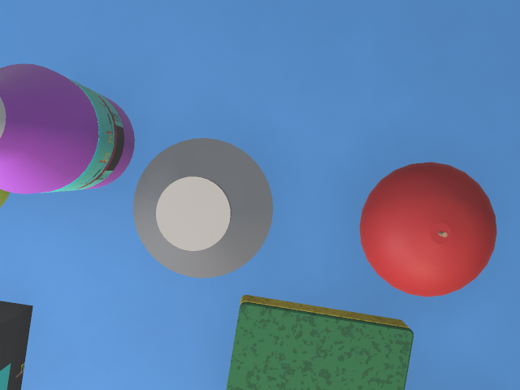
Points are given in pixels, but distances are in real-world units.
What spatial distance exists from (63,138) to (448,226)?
0.211 meters

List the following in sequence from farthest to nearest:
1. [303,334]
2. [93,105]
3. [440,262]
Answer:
1. [303,334]
2. [440,262]
3. [93,105]

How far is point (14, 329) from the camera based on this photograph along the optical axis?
485 mm

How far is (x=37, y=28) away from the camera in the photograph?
51.8 centimetres

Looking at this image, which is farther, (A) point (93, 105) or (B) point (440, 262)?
(B) point (440, 262)

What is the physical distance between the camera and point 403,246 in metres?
0.453

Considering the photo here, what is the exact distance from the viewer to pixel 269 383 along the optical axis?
48.7 centimetres

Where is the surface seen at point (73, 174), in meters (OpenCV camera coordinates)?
(-0.087, -0.010, 0.388)

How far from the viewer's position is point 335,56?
0.518 m

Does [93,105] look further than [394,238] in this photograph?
No

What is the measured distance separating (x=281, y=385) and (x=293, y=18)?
0.225 meters

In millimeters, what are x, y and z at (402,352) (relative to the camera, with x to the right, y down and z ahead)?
(84, 93, 487)

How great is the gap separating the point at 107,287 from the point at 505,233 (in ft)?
0.830

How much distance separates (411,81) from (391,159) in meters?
0.050

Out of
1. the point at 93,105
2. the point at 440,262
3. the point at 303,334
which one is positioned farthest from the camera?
the point at 303,334

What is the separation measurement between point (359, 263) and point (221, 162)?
0.589ft

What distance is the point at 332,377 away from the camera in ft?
1.598

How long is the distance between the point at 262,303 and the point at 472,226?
0.431 ft

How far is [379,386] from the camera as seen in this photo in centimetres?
48.7

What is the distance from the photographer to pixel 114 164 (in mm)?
470

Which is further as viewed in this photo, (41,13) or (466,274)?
(41,13)

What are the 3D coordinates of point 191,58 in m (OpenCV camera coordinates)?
(-0.043, -0.085, 0.518)

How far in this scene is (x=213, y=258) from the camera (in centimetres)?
37.1
